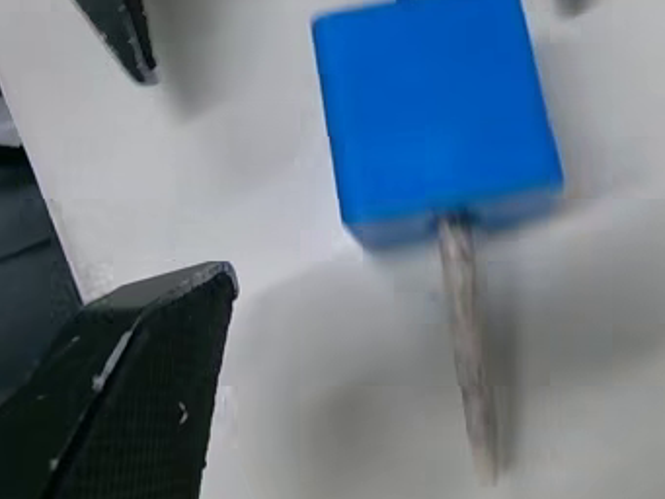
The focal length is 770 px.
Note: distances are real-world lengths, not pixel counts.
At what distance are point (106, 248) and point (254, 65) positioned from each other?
0.039 m

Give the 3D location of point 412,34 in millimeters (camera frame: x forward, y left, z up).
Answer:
(104, -11, 30)

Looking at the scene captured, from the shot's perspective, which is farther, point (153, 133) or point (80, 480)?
point (153, 133)

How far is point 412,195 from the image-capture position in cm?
10.0

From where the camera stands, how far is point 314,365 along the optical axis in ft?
0.393

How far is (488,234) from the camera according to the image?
0.119m

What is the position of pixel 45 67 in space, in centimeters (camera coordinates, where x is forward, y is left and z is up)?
(13.7, 4.9, 3.2)

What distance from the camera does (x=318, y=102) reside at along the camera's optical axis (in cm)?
12.7

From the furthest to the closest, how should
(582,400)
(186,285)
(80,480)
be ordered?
(582,400)
(186,285)
(80,480)

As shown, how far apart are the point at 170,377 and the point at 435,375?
1.88 inches

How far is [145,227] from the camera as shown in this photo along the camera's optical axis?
12.9 centimetres

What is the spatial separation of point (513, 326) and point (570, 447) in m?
0.020

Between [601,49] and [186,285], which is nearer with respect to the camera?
[186,285]

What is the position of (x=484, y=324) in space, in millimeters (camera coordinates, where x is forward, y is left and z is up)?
(117, -24, -12)

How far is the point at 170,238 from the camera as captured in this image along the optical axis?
128mm

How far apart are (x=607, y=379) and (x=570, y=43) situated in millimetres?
55

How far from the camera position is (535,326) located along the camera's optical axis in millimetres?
115

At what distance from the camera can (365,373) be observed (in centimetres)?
11.8

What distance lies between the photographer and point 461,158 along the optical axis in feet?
0.328

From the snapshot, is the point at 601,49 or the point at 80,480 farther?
the point at 601,49

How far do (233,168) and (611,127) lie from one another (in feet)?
0.204

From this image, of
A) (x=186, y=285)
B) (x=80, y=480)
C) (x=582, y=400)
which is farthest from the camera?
(x=582, y=400)
